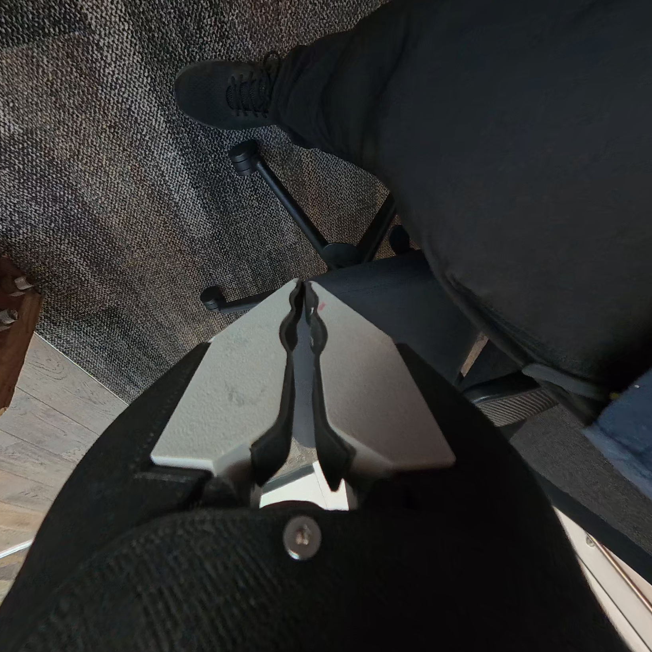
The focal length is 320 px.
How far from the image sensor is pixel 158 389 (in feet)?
0.256

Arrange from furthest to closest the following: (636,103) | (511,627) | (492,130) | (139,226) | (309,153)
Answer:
(309,153), (139,226), (492,130), (636,103), (511,627)

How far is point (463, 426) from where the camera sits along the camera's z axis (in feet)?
0.245

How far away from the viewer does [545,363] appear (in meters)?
0.235

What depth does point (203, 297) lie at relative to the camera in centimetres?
86.4

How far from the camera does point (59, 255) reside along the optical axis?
664mm

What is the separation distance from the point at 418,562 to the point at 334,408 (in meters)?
0.033

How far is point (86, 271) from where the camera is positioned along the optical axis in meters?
0.712

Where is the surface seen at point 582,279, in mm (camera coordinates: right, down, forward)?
(148, -28, 196)

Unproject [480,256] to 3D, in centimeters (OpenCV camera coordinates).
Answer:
(11.1, -5.2, 24.0)

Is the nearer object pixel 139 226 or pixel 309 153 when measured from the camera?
pixel 139 226

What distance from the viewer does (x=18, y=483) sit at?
1.152m

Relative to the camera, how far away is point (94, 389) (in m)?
0.973

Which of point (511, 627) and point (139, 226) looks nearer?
point (511, 627)

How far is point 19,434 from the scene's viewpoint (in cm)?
98.1

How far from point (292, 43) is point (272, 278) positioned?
21.59 inches

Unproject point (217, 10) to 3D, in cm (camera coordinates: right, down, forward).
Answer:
(-18.5, -53.4, 50.7)

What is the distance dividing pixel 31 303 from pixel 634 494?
1.195 m

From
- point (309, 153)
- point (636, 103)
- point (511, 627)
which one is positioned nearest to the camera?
point (511, 627)

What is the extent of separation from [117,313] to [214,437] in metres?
0.928

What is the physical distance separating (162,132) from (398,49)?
526mm

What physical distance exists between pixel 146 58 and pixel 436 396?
2.376 ft

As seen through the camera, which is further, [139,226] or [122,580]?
[139,226]
